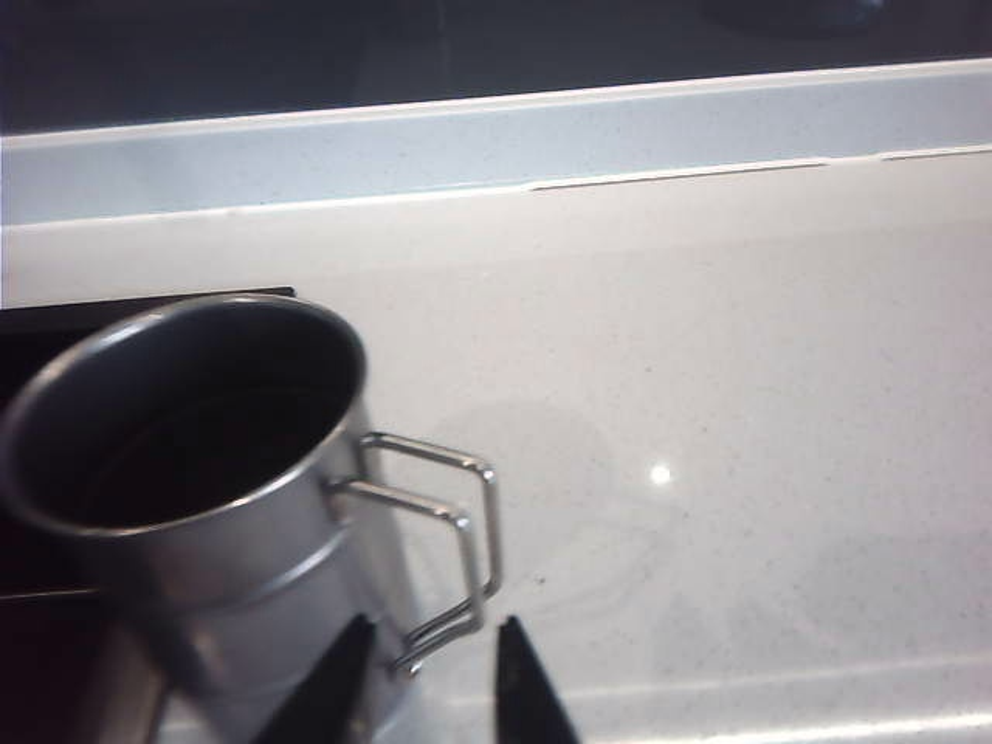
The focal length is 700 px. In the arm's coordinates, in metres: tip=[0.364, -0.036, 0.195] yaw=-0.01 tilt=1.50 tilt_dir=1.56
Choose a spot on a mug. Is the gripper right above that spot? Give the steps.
Mug: pixel (219, 467)
Spot straight below the gripper: below the image
Gap right in the image ≈ -0.075 m
Gap up in the image ≈ 0.085 m
Image right, in the arm's axes = (cos(yaw), sin(yaw)) = (cos(-0.01), sin(-0.01)) = (1.000, -0.010)
Image up, in the arm's axes = (-sin(yaw), cos(yaw)) = (0.010, 1.000)
Move = gap right · image right + gap up · image up = -0.075 · (1.000, -0.010) + 0.085 · (0.010, 1.000) = (-0.074, 0.086) m
Target = tip + move = (0.364, -0.036) + (-0.074, 0.086) = (0.290, 0.050) m
Distance to move = √((-0.074)² + 0.086²) = 0.113 m
Lined up (within 0.02 m)? 0.113 ≥ 0.02, so no
